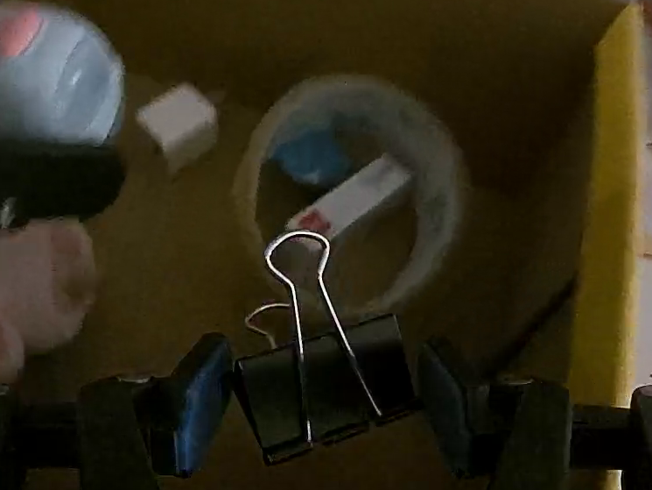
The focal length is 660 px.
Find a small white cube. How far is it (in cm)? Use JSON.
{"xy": [177, 125], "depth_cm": 27.3}
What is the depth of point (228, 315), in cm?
25.1
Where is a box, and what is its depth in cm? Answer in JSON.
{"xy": [613, 173], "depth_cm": 17.0}
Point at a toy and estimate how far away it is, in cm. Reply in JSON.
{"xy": [31, 81], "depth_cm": 13.1}
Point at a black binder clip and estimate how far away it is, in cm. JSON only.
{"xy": [324, 388], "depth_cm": 13.5}
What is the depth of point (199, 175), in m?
0.290
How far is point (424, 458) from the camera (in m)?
0.224
